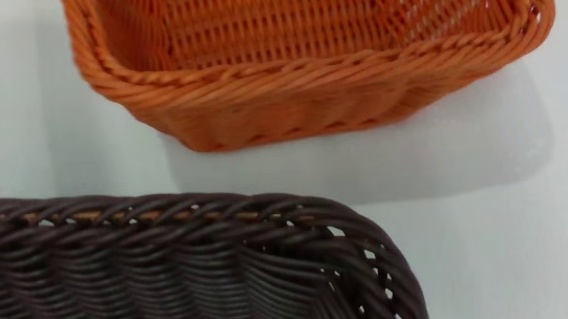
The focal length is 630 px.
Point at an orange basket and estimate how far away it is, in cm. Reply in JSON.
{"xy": [296, 103], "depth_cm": 27.7}
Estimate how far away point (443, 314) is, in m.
0.296
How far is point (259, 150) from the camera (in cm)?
33.8
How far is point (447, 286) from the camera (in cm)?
30.2
